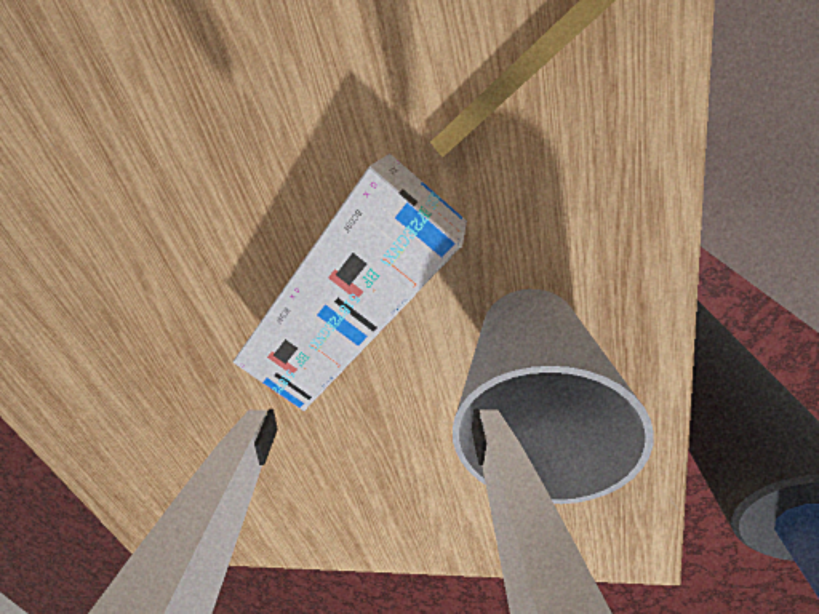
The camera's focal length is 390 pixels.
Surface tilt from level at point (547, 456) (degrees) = 82
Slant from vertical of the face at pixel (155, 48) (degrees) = 90
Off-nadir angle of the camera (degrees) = 31
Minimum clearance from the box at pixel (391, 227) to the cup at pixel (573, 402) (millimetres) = 43
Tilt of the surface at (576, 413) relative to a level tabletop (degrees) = 82
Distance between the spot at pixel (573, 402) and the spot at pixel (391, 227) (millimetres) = 140
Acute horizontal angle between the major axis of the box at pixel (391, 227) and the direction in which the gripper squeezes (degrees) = 52
